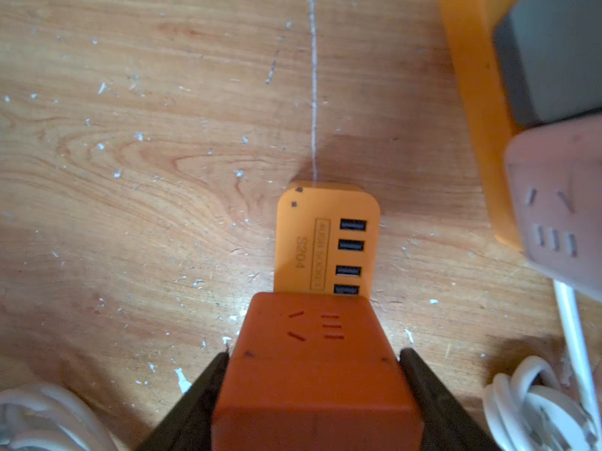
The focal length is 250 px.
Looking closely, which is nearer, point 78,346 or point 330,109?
point 330,109

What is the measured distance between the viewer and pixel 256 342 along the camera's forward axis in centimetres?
8.5

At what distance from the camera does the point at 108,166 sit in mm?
166

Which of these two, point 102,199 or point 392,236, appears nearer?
point 392,236

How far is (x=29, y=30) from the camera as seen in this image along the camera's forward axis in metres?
0.156

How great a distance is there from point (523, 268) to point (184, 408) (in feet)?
0.589

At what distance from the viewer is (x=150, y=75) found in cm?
15.1

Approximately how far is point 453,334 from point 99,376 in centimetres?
25.4

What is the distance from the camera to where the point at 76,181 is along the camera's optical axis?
6.73 inches

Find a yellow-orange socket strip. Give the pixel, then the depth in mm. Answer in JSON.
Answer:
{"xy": [326, 242], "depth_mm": 110}

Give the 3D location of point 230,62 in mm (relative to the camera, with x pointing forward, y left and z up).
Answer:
(143, 39, 85)

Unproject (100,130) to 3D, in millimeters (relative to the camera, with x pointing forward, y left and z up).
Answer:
(162, 122, 54)

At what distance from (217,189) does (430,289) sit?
0.471ft

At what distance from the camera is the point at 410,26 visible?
4.97 inches

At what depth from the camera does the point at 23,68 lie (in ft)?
0.528

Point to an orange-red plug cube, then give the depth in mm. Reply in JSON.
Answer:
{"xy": [313, 371], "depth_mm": 74}

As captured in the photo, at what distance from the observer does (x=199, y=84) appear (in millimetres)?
148

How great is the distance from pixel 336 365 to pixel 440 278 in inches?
4.13
